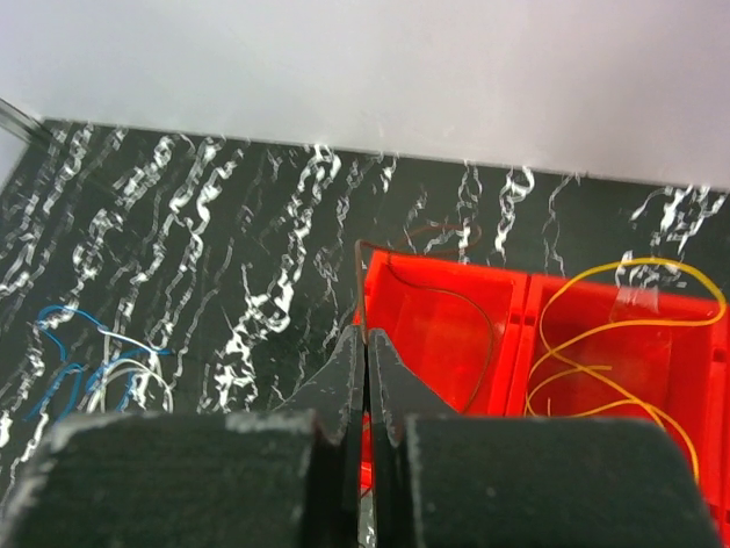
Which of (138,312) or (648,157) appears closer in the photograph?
(648,157)

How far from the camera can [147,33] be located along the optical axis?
420 millimetres

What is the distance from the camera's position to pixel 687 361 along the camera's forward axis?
30.4cm

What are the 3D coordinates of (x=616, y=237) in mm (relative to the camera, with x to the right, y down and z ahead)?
(218, -32, 388)

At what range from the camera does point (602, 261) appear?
0.384m

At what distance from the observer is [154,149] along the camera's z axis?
60.6cm

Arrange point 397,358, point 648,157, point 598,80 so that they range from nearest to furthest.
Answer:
point 397,358 → point 598,80 → point 648,157

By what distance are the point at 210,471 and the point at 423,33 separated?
1.144 ft

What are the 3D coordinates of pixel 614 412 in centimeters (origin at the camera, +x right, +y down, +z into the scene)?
(18.9, 10.5, 33.7)

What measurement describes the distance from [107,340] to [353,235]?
0.307 meters

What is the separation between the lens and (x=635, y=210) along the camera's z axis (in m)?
0.391

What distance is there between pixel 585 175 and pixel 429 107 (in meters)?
0.158

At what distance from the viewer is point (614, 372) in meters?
0.347

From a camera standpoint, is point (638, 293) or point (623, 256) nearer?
point (638, 293)

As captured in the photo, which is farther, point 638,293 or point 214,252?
point 214,252

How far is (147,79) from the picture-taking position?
50.0 cm

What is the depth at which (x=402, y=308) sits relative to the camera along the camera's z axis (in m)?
0.412

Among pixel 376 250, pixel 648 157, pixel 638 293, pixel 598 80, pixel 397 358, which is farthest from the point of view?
pixel 376 250

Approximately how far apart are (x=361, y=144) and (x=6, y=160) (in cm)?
58.3

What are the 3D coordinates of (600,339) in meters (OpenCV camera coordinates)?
(0.186, 0.052, 0.353)

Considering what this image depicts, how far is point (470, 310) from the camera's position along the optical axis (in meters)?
0.389

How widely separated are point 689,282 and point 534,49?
22.3 centimetres

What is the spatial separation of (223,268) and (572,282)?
0.357 meters
